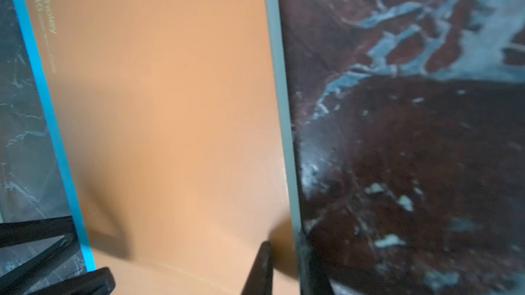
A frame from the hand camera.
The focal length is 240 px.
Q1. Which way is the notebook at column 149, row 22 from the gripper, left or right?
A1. Pretty sure it's left.

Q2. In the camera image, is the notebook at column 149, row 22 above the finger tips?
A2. Yes.

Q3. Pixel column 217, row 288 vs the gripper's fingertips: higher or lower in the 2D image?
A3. Pixel column 217, row 288 is lower in the 2D image.

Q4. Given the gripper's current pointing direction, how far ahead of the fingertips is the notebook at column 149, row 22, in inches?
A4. The notebook at column 149, row 22: 1.7 inches.

